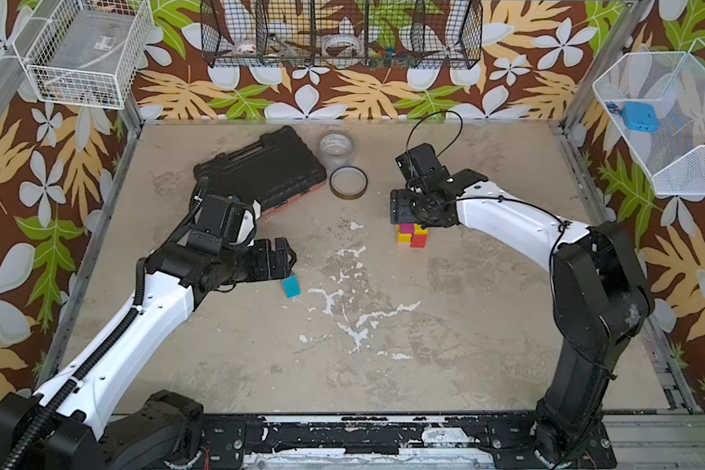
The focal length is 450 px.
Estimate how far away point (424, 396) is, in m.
0.81
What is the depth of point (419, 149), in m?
0.75
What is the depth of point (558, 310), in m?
0.53
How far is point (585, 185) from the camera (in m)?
1.15
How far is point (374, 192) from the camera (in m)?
1.08
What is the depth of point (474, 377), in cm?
83.0
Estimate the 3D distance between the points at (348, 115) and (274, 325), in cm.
61.3
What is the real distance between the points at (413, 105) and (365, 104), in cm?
13.3
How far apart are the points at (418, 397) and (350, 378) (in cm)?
12.4
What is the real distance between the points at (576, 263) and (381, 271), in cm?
50.8
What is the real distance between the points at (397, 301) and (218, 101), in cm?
70.4
